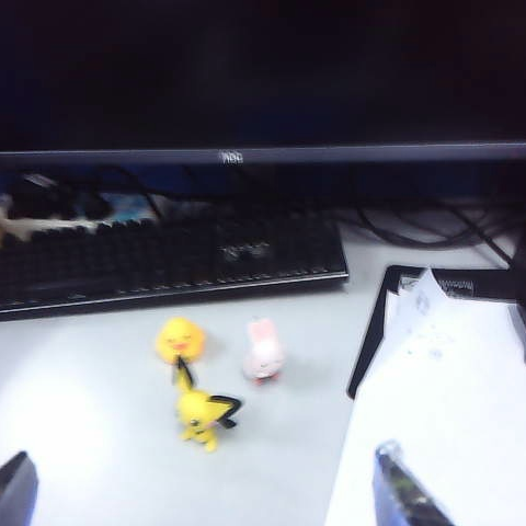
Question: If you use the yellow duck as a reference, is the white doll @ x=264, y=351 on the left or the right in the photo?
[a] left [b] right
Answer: b

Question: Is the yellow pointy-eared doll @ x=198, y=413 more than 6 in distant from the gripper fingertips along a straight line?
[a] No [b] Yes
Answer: b

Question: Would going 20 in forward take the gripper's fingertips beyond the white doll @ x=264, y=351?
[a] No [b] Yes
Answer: b

